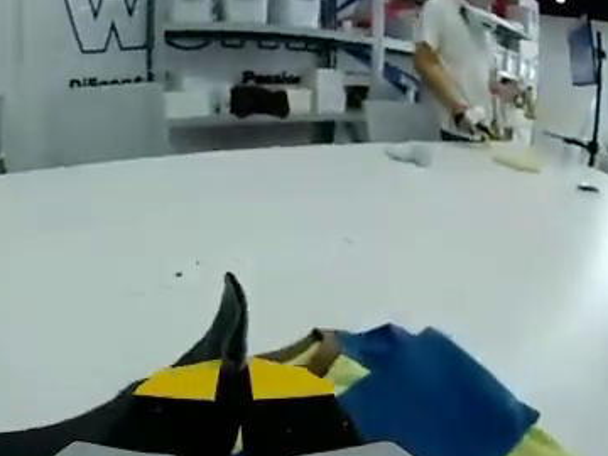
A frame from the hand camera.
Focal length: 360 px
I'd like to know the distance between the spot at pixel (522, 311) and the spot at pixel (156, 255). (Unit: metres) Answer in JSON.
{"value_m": 0.467}

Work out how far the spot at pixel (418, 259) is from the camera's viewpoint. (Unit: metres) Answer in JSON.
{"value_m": 0.492}

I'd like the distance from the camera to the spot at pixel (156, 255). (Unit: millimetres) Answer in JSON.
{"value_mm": 389}

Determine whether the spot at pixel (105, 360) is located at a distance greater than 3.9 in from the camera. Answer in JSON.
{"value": true}

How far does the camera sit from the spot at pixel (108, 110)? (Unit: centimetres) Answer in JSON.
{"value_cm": 92.8}

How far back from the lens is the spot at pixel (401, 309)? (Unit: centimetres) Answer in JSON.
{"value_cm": 37.6}

